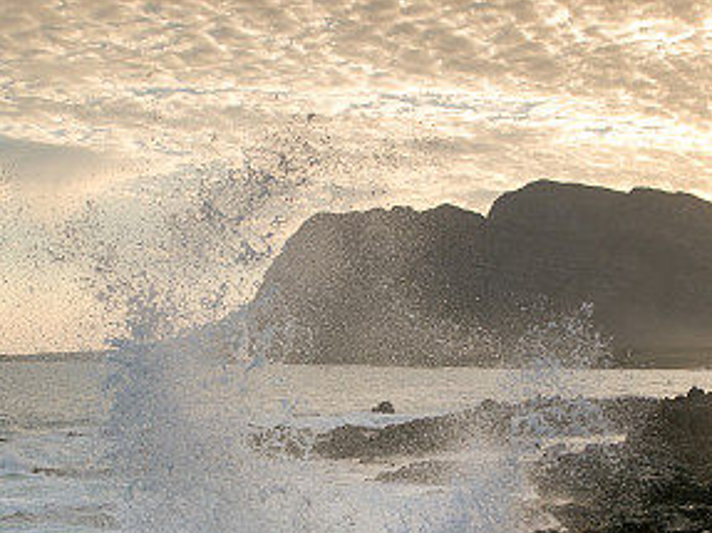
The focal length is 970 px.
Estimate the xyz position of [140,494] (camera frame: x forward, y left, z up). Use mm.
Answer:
(18831, 4057, -4449)

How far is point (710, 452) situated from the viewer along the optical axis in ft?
99.8

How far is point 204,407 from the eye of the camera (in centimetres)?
1897

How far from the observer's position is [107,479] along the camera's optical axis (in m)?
30.8

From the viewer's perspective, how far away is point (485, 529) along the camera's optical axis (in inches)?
774

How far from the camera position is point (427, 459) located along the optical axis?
31102 mm

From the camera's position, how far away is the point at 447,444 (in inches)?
1365

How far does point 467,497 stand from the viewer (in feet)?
71.3

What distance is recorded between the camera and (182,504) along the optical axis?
59.0ft

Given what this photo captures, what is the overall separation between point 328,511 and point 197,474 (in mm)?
4820

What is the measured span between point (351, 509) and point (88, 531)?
6043 mm

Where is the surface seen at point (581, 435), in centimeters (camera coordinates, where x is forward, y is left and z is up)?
(3686, -887, -668)

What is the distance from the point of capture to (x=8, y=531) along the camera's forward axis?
75.7ft

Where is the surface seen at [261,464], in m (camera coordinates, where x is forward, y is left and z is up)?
(19.92, 1.86, -4.14)
